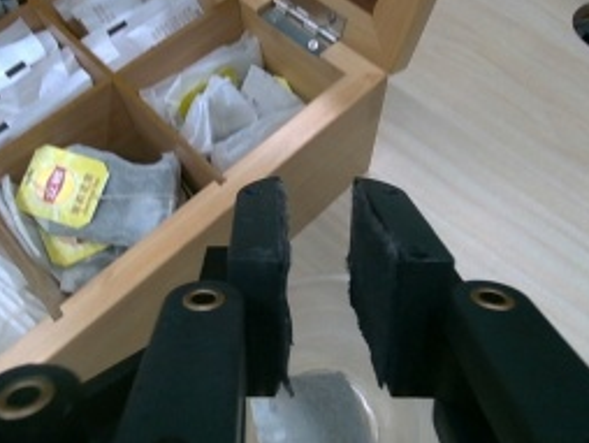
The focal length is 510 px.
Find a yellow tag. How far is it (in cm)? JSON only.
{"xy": [63, 182], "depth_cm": 19.9}
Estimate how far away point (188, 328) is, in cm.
6.5
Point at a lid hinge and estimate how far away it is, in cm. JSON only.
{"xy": [304, 19], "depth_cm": 22.1}
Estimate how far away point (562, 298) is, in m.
0.227
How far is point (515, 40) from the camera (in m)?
0.307
